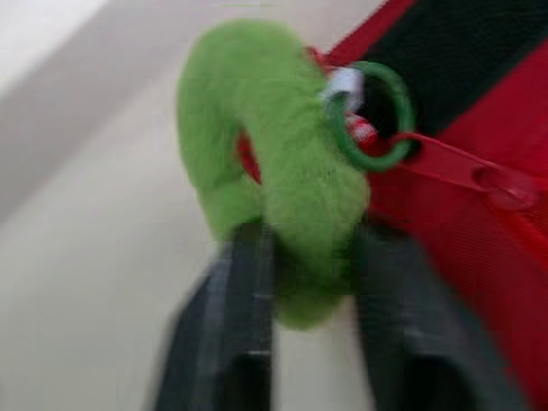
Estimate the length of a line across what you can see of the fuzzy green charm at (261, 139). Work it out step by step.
True size ≈ 6.9 cm
Endpoints: (216, 27), (331, 312)
Apparent size = √((331 - 216)² + (312 - 27)²) = 307 px
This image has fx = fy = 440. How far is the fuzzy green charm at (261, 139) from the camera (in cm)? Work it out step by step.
Distance = focal length · true size / apparent size = 440 · 6.9 / 307 = 9.9 cm
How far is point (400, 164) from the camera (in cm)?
9.4
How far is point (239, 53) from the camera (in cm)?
9.7
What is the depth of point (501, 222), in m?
0.086
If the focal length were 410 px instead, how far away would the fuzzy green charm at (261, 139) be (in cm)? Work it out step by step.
Distance = focal length · true size / apparent size = 410 · 6.9 / 307 = 9.2 cm
